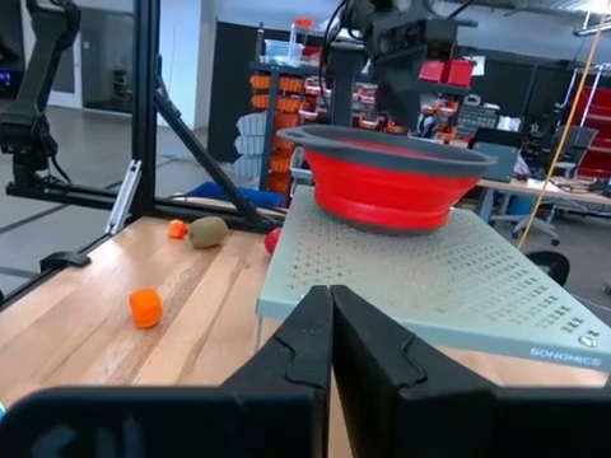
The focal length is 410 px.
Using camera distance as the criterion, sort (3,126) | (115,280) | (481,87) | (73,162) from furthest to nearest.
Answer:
(481,87) → (73,162) → (3,126) → (115,280)

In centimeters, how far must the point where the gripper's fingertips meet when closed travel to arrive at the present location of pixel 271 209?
81.7

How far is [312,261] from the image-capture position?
0.307 metres

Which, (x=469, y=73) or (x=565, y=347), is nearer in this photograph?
(x=565, y=347)

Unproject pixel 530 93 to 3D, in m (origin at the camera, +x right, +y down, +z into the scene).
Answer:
(2.438, -1.476, 4.554)

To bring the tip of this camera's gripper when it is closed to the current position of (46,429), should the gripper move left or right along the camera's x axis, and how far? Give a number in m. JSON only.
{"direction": "left", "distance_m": 0.028}

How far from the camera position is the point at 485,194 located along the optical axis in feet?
8.202

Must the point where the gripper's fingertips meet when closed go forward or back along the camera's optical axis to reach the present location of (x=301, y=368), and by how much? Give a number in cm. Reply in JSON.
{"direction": "back", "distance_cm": 4.7}

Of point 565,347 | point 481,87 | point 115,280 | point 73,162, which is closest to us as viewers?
point 565,347

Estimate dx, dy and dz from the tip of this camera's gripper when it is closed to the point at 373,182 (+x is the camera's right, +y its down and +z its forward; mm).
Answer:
(53, -59, 249)

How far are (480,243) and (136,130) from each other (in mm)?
603

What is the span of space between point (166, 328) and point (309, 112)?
87.34 inches

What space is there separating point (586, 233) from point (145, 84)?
4822 millimetres

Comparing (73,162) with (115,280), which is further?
(73,162)

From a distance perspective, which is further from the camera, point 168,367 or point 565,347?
point 168,367

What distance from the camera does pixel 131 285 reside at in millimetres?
534

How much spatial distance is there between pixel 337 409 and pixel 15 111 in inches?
30.42

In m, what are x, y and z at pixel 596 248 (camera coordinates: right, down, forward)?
(2.693, 0.183, 3.896)

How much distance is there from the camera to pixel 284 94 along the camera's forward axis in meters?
2.651

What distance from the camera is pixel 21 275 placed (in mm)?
2083

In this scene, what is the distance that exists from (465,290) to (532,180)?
7.735ft

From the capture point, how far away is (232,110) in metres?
4.100

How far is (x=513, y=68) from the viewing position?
4.504 metres

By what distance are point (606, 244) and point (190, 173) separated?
4.022 meters

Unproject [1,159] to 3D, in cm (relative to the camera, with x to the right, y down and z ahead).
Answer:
(-311.1, -71.2, 402.9)

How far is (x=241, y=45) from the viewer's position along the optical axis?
3.914 m

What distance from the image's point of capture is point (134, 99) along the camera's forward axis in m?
0.708
